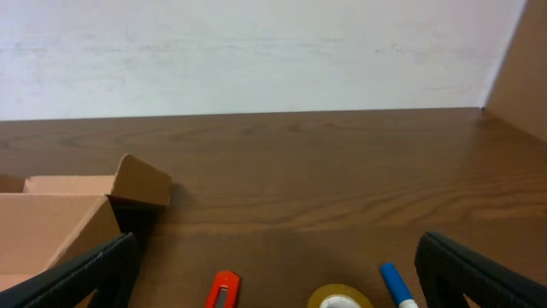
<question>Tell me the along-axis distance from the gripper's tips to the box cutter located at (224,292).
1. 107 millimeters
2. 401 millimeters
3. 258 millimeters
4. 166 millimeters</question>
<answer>1.</answer>
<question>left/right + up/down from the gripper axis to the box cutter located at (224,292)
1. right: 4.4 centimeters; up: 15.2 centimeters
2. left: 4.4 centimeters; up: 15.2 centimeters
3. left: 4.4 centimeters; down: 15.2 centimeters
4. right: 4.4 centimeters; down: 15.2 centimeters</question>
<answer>3.</answer>
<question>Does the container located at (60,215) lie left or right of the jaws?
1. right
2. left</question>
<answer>2.</answer>
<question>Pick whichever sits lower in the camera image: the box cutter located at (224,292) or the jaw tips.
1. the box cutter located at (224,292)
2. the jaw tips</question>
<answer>1.</answer>
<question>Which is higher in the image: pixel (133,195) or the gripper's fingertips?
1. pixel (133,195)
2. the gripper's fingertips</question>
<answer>1.</answer>
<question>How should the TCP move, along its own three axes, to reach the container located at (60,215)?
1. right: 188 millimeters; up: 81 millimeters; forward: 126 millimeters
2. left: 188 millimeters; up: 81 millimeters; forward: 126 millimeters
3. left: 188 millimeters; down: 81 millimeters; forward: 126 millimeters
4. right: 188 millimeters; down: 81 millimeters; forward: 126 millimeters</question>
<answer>3.</answer>
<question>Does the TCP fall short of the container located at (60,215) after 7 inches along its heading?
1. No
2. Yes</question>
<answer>1.</answer>
